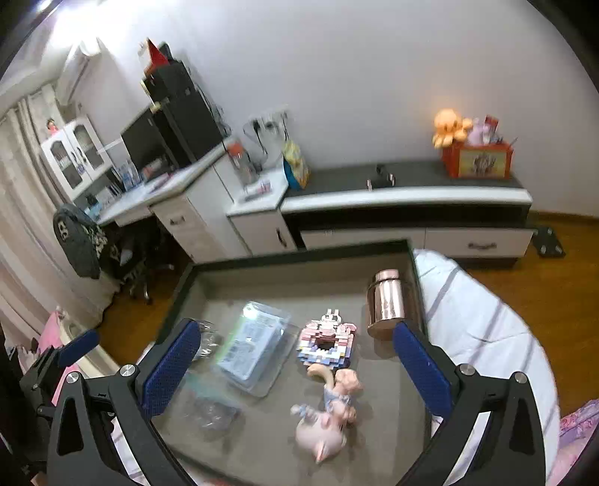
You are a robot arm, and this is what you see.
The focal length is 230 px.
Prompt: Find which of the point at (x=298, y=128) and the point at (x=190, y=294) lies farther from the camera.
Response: point at (x=298, y=128)

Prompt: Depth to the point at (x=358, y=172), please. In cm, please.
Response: 106.0

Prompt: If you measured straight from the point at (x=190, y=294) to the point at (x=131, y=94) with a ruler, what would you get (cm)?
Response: 177.3

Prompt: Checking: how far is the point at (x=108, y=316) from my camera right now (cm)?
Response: 169.1

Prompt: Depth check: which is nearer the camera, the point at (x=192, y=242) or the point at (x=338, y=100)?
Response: point at (x=338, y=100)

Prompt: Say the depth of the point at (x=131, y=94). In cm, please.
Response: 103.4

